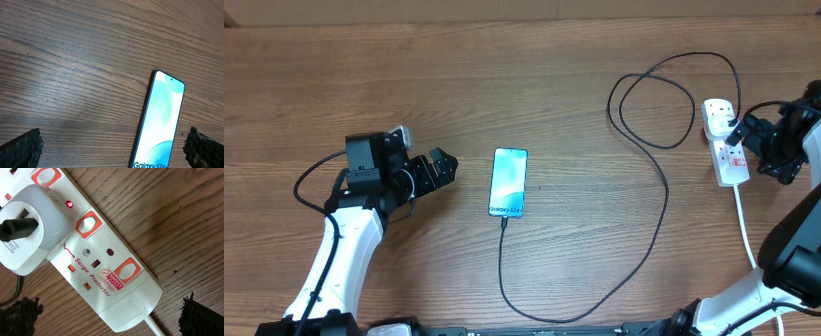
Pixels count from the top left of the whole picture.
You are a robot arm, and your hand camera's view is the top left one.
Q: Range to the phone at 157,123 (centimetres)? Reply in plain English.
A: Relative to the camera, the phone at 157,123 sits at a depth of 23.1 centimetres.
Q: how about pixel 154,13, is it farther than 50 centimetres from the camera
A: no
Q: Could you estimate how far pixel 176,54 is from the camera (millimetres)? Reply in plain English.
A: Looking through the camera, pixel 176,54 is about 264 millimetres away.
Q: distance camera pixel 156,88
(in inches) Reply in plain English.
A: Seen from the camera, pixel 156,88 lies at a depth of 9.1 inches.
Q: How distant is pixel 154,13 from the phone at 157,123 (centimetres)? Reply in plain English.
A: The direct distance between the phone at 157,123 and pixel 154,13 works out to 17.3 centimetres.
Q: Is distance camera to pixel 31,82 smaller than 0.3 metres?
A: yes
